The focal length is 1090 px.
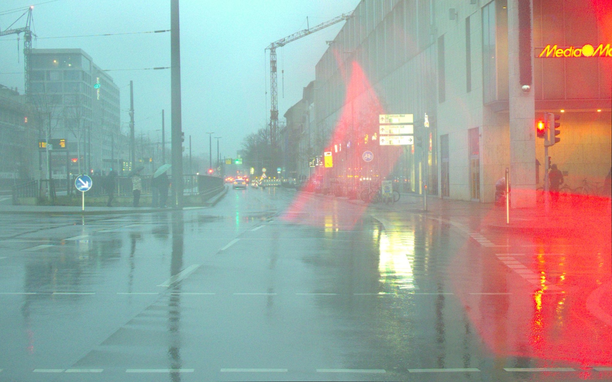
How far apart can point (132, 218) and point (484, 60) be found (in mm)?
21025

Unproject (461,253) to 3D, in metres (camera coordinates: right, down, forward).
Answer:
(8.20, 3.43, 56.76)

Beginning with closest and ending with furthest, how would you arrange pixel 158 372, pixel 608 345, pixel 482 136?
pixel 158 372 < pixel 608 345 < pixel 482 136

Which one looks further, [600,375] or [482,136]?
[482,136]

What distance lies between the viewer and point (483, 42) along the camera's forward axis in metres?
52.5

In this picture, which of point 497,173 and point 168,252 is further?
point 497,173

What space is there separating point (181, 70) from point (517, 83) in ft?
48.7

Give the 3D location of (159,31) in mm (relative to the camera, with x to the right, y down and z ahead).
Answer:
(-6034, -6479, 45741)

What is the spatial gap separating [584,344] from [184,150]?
37089 millimetres

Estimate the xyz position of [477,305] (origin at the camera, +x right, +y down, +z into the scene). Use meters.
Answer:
(8.86, 6.03, 55.89)

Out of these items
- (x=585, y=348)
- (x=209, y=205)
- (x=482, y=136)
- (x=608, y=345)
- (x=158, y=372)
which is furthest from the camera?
(x=482, y=136)

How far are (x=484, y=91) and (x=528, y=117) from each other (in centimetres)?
787

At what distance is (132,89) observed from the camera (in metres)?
39.5

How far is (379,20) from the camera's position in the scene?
5623cm

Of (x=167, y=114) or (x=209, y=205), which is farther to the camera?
(x=209, y=205)

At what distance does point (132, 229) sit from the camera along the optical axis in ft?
129

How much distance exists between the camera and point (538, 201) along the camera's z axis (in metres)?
45.0

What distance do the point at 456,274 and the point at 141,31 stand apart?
24298mm

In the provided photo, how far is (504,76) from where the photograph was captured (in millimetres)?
48365

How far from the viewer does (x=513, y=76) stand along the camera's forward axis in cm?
4833

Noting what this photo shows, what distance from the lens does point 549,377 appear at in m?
8.09

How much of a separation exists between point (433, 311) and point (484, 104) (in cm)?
1111

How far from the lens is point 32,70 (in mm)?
38546
